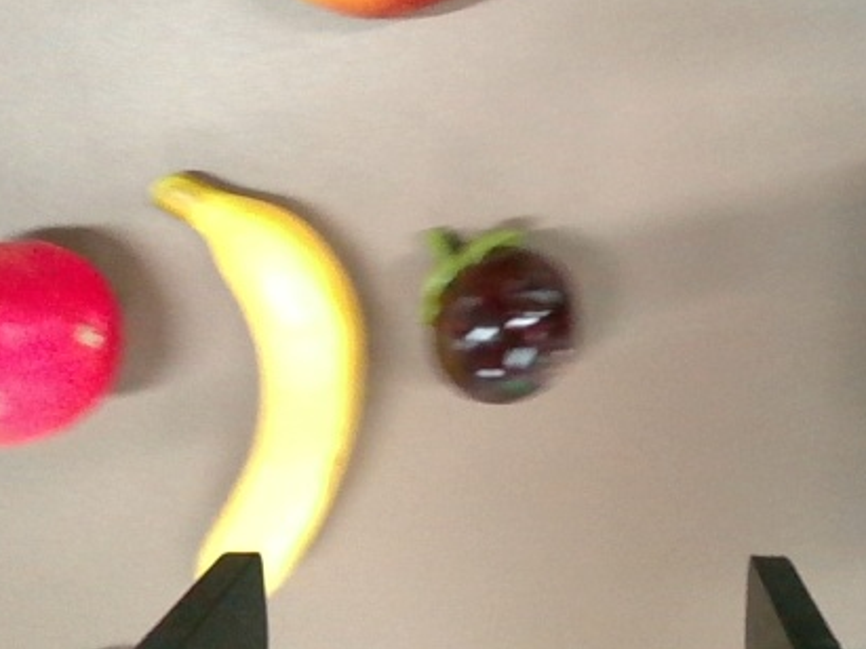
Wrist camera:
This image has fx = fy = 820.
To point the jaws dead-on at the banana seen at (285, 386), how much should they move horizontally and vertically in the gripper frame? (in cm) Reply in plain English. Correction is 9.6 cm left and 1.1 cm up.
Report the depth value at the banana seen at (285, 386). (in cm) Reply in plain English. About 31.8 cm from the camera.
